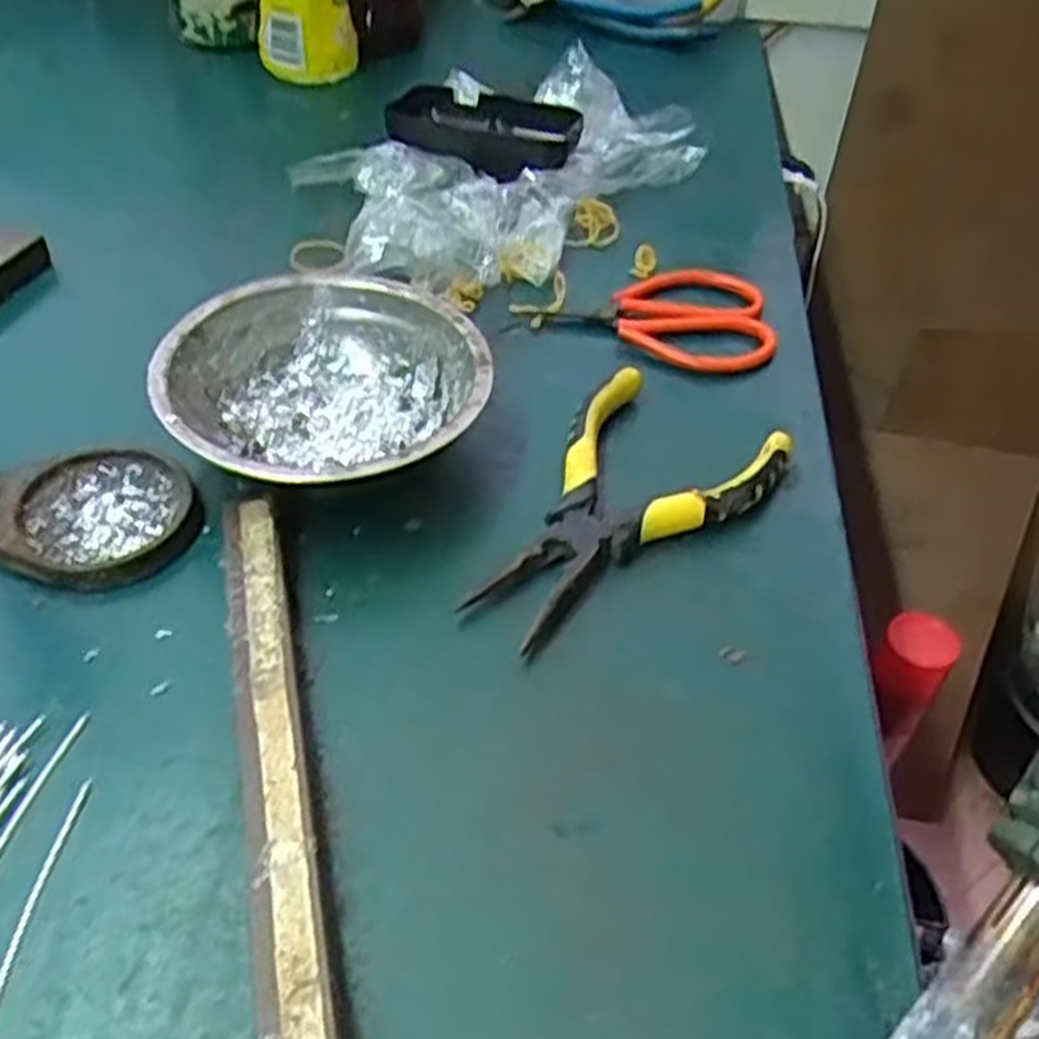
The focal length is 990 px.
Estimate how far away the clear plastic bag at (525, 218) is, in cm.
53.3
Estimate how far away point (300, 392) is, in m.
0.38
